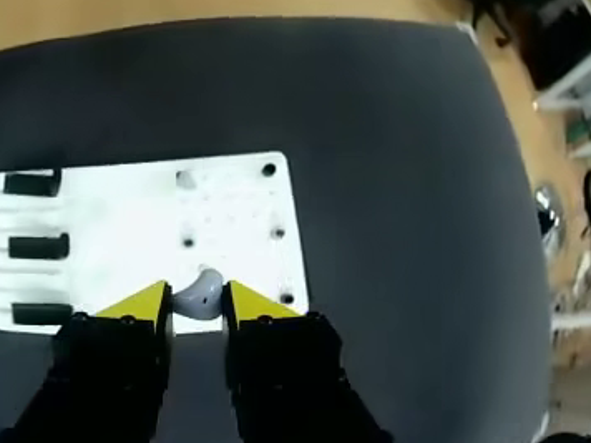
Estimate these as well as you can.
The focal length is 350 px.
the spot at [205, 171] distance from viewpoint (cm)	31
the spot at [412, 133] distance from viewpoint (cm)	40
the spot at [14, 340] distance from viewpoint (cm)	24
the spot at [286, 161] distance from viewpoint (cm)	34
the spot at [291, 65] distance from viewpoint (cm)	37
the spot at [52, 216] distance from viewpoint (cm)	27
